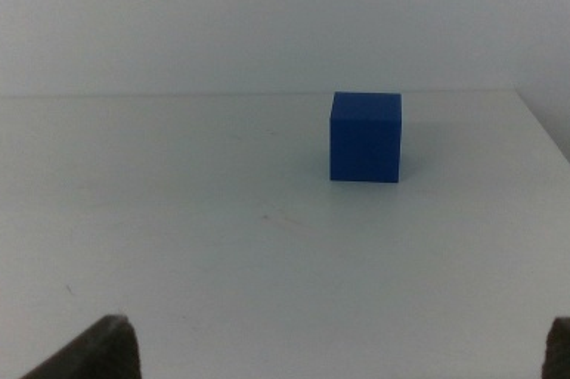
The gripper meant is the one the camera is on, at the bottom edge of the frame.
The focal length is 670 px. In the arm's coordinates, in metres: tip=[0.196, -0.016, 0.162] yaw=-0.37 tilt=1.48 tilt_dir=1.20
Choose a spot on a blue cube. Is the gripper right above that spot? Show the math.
Blue cube: at (364, 136)
Where the gripper would land: below the picture
Error right in the picture ~ 0.031 m
Error up in the picture ~ 0.345 m
Picture right, in the arm's axes = (cos(yaw), sin(yaw)) = (cos(-0.37), sin(-0.37)) = (0.932, -0.362)
Picture up, in the arm's axes = (-sin(yaw), cos(yaw)) = (0.362, 0.932)
Move = error right * picture right + error up * picture up = 0.031 * (0.932, -0.362) + 0.345 * (0.362, 0.932) = (0.154, 0.310) m
New position = tip + move = (0.196, -0.016) + (0.154, 0.310) = (0.350, 0.294) m
Distance to move = sqrt(0.154**2 + 0.310**2) = 0.346 m
Lined up (within 0.02 m)? 0.346 >= 0.02, so no
